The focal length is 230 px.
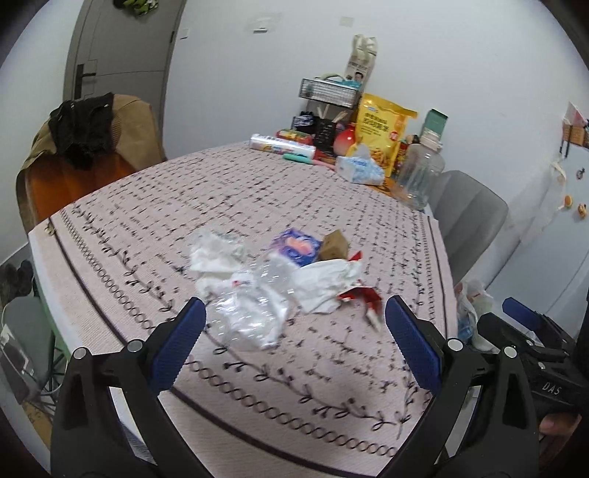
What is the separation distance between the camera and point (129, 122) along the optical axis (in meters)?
0.502

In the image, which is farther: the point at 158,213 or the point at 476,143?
the point at 476,143

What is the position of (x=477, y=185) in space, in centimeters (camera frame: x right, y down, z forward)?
(78.6, -21.3, 71.8)

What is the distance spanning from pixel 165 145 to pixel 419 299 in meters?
2.003

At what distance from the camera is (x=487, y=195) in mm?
650

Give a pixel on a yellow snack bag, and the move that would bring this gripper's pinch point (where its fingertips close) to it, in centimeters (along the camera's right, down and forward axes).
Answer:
(382, 128), offset (31.2, -41.2, 56.0)

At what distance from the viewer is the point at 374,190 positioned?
620 millimetres

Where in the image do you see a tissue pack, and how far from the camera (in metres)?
(358, 168), 0.591 metres

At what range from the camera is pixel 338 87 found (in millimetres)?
801

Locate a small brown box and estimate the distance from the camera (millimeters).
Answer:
(334, 246), 287 millimeters

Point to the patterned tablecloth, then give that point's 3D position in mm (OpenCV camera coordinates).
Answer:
[331, 371], at (36, 130, 186)

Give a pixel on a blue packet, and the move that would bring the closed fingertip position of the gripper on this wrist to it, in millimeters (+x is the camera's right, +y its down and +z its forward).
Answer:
[296,247], offset (4, -19, 168)

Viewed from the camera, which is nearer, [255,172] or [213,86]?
[255,172]

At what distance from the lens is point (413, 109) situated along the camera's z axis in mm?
819

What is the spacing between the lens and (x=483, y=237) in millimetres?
575

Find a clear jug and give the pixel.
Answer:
(419, 172)

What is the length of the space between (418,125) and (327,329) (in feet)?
3.356

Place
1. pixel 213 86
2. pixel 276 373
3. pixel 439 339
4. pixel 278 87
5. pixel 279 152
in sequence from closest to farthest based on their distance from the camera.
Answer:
pixel 439 339 < pixel 276 373 < pixel 279 152 < pixel 278 87 < pixel 213 86

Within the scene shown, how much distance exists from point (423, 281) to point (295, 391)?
0.919 ft

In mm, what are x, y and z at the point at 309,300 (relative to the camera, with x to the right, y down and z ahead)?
(17, 71, 237)

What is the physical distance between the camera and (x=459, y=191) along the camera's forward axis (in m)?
0.779

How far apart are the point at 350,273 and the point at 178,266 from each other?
0.652 feet

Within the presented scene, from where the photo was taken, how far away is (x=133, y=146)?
0.510 meters
